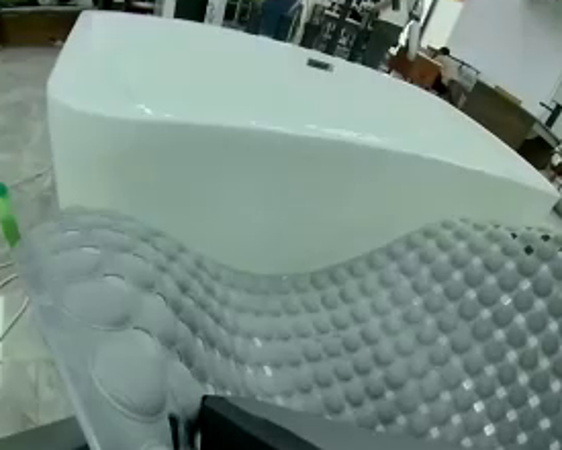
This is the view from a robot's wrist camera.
[request] Measure the straight-line distance from the surface at (23, 62) to the small green bottle at (5, 215). In feet, please. Digits only.
[reply] 6.5
[request] Measure the straight-line distance from the surface at (358, 146) to the surface at (454, 52). In feet, please. Digits only.
[reply] 23.8
[request] Measure the straight-line distance from the surface at (50, 52) to the surface at (252, 39). In feet, please. Digits only.
[reply] 7.3
